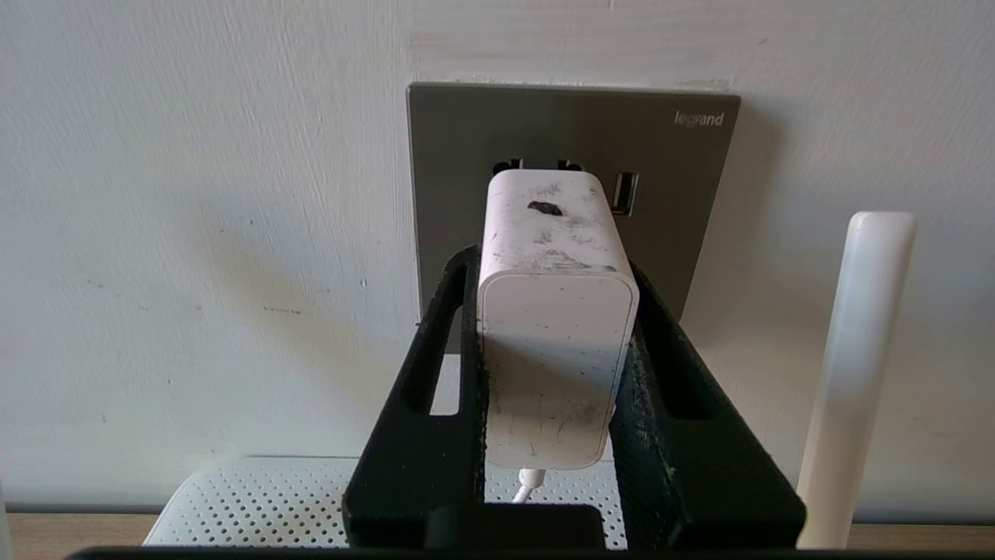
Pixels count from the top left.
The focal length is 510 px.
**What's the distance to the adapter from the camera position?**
Roughly 97 millimeters.

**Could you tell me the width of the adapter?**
29 millimeters or so.

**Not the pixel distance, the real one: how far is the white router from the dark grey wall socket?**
Somewhere around 193 millimeters.

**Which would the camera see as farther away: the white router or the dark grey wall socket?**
It would be the white router.

